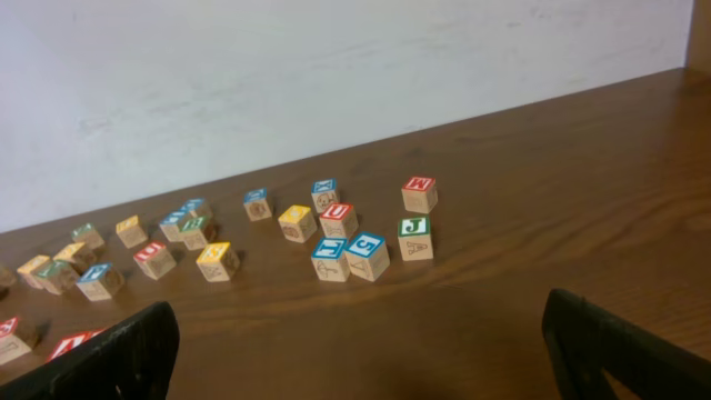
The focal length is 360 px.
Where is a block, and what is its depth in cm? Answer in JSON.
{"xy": [367, 250], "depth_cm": 33.6}
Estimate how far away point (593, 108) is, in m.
0.535
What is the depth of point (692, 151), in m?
0.392
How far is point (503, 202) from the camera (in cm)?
39.6
